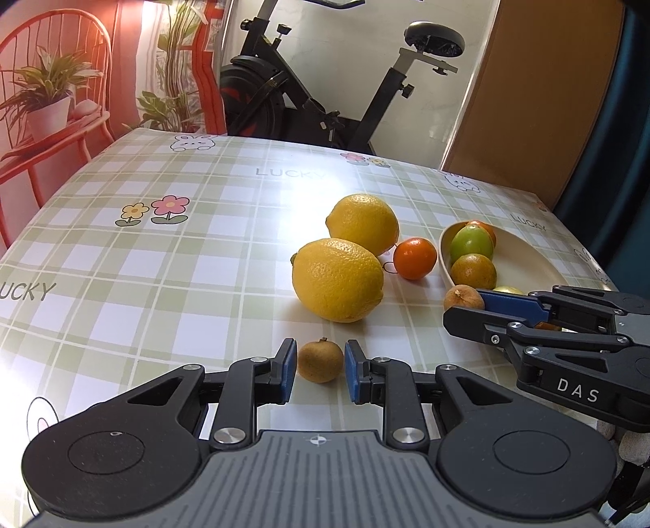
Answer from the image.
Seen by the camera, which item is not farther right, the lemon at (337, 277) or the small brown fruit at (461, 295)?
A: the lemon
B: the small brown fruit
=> A
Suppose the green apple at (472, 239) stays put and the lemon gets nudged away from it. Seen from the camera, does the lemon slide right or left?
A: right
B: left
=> B
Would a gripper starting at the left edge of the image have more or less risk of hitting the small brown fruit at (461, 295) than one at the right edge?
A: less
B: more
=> A
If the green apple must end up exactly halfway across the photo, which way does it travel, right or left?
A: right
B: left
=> B
